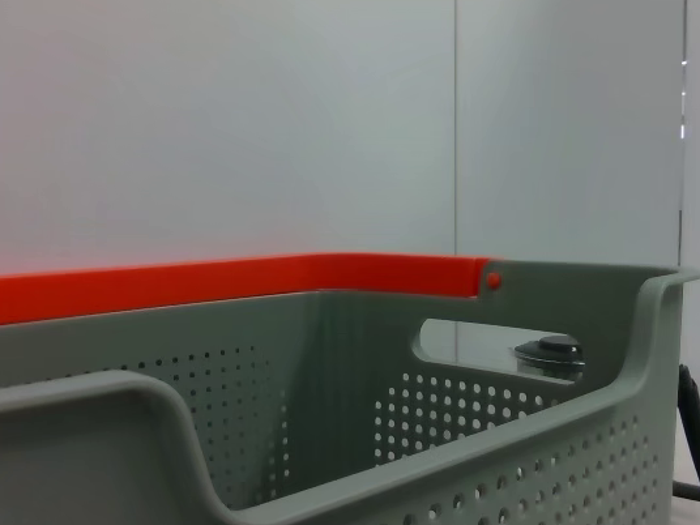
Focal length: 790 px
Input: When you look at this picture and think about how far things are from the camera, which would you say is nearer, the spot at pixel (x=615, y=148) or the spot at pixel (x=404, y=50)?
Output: The spot at pixel (x=404, y=50) is nearer the lens.
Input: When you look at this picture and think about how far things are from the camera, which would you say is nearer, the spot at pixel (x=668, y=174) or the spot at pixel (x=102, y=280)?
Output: The spot at pixel (x=102, y=280) is nearer the lens.
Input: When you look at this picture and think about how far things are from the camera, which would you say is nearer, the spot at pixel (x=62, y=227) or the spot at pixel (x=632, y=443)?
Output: The spot at pixel (x=632, y=443) is nearer the lens.
